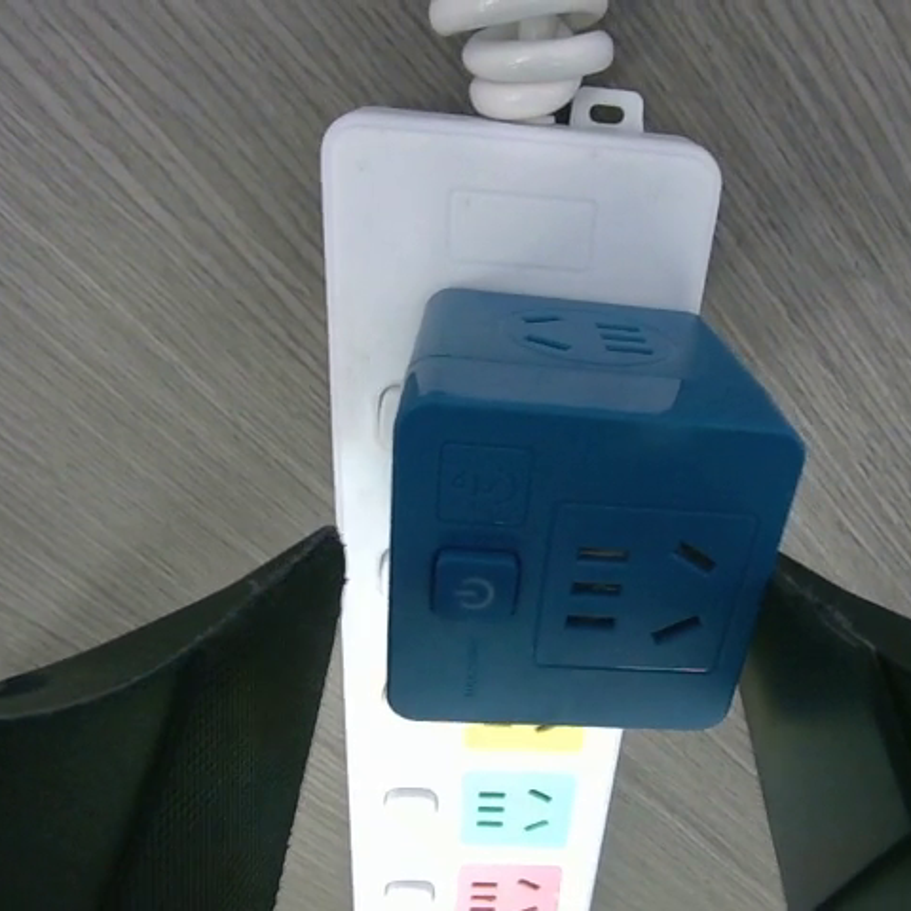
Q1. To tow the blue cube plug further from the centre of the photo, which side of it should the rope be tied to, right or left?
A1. Right

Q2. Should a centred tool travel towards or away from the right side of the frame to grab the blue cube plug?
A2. Towards

